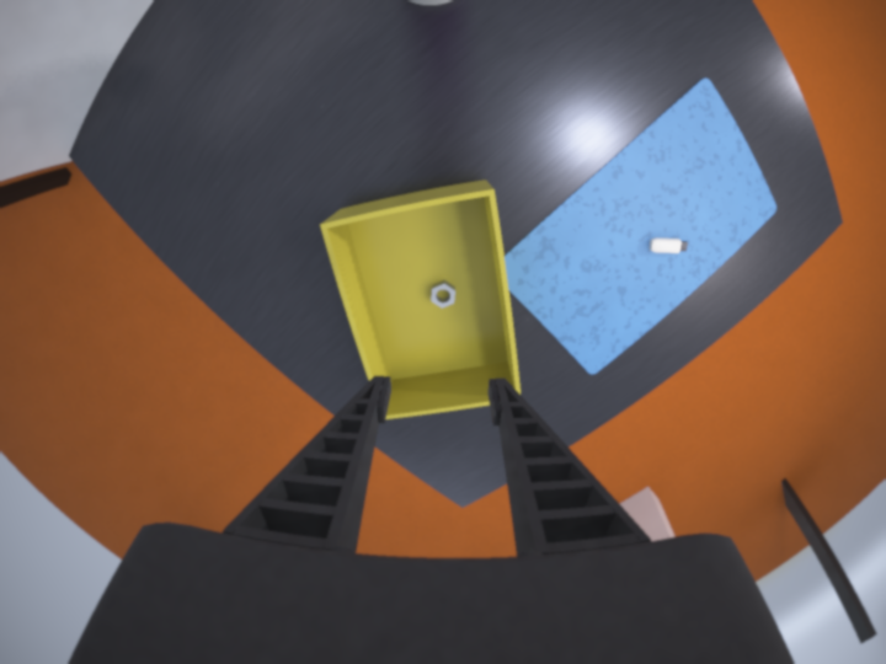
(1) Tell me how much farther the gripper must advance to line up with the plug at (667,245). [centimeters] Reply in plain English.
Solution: Only counting the approach direction, the plug at (667,245) is forward of the fingertip plane by 29.2 cm.
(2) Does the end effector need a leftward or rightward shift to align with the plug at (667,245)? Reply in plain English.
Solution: The lateral correction needed for the plug at (667,245) is to the right.
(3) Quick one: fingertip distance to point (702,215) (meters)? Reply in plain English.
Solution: Measured at the fingertips, my distance to point (702,215) is 0.435 m.
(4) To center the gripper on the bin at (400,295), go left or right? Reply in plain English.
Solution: To bring the tool in line with the bin at (400,295), nudge it left.
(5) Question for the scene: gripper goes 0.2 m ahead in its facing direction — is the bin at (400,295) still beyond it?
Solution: Yes
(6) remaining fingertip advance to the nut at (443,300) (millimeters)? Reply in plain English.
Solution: Along where the gripper points, the separation between its tips and the nut at (443,300) is 299 mm.
